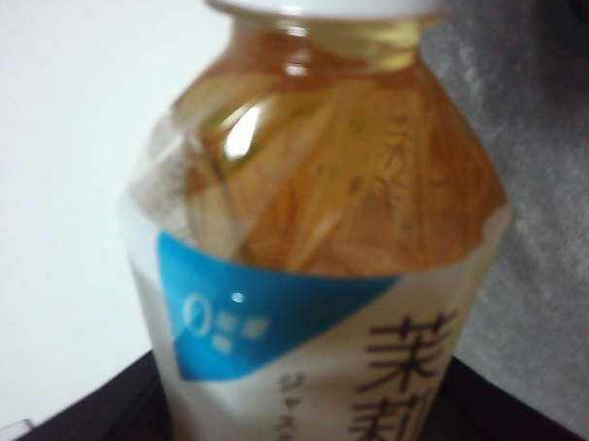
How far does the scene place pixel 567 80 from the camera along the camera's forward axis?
0.681 feet

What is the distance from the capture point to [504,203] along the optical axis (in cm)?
26.1

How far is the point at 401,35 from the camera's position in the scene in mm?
274

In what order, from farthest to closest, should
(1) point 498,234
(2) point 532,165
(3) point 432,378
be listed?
(1) point 498,234 > (2) point 532,165 > (3) point 432,378

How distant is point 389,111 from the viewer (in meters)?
0.286

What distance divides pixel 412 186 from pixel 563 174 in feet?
0.298

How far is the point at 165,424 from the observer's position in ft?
0.312

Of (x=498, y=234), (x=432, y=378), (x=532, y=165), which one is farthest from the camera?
(x=498, y=234)

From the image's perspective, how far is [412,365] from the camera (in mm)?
98

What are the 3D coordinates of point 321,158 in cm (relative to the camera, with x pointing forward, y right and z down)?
(27.7, 1.7, -3.9)

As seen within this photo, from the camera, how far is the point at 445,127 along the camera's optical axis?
0.279 m

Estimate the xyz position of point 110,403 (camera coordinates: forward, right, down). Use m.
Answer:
(0.081, -0.034, 0.034)

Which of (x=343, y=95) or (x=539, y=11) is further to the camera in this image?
(x=343, y=95)

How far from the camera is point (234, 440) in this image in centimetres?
7.0

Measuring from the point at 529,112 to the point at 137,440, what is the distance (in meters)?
0.233

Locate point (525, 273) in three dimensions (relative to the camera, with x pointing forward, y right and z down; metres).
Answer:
(0.261, 0.135, 0.031)

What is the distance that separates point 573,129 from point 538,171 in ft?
0.096

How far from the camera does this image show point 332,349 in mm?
74

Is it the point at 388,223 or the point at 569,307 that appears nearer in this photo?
the point at 569,307

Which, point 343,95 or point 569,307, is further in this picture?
point 343,95

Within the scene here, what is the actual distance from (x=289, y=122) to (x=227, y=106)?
0.148 ft

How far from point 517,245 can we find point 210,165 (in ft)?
0.637
